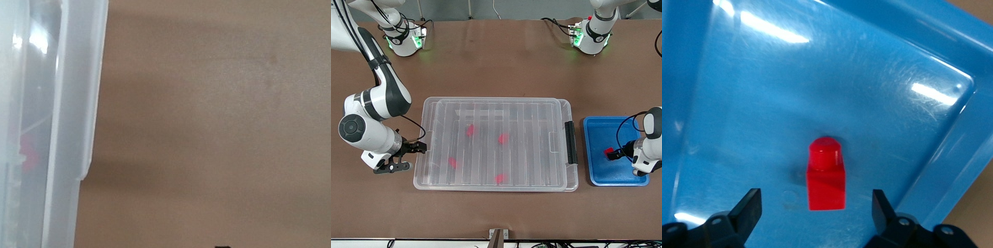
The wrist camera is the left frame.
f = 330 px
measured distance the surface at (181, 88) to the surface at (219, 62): 0.041 m
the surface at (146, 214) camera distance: 0.316 m
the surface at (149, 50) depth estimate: 0.298 m
